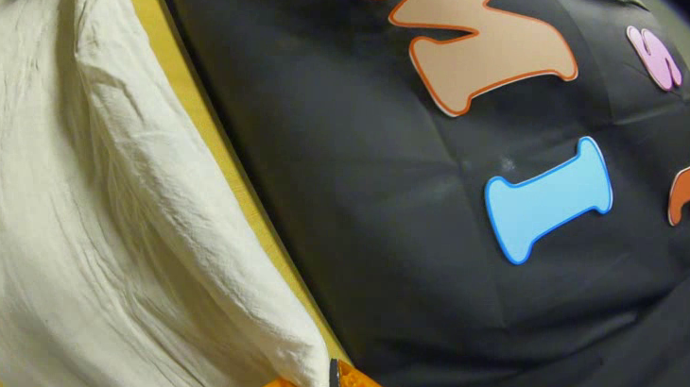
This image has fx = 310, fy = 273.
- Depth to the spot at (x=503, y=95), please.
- 40.2 cm
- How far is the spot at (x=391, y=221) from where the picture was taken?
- 45.5 cm
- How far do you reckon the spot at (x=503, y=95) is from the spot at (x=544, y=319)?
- 48.2 cm
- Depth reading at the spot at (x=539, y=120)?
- 40.5 cm
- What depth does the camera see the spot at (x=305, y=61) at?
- 47.0 cm
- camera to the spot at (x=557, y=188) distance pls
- 41.5 cm
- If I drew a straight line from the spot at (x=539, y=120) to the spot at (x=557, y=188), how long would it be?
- 12.8 cm
